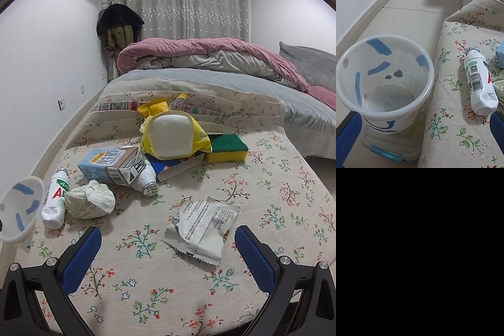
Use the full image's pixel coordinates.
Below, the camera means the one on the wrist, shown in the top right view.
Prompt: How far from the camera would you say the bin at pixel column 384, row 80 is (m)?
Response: 0.426m.

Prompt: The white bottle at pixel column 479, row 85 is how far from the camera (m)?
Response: 0.196m.

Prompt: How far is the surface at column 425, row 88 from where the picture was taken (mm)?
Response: 250mm.

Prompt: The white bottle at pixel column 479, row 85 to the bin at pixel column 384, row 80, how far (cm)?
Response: 29.2cm.

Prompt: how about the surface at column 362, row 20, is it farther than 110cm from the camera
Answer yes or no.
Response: No.

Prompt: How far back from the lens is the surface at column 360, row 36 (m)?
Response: 0.779m.

